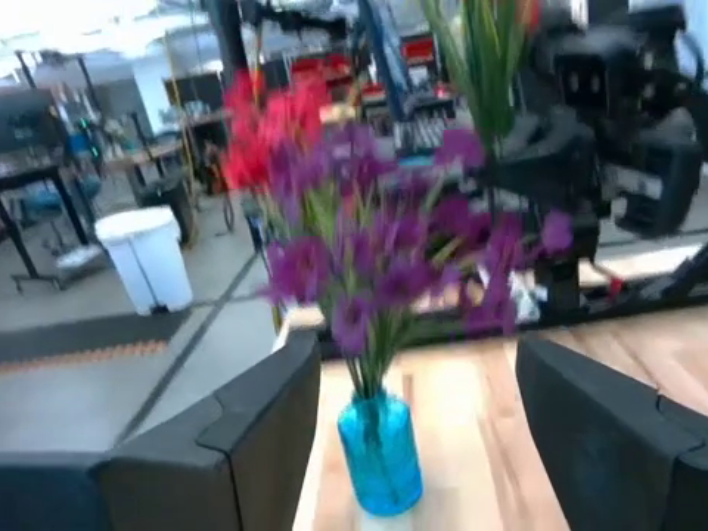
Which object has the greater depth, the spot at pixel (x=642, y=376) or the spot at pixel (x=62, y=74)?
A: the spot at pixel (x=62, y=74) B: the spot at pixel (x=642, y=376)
A
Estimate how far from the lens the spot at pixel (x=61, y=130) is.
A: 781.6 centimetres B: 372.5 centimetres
B
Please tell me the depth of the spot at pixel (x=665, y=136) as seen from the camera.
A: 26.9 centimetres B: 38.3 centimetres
A
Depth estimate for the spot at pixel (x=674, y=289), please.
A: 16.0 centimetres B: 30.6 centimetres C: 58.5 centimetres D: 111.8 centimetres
C
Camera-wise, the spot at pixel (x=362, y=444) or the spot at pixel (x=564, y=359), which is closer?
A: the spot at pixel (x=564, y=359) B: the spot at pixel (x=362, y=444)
A
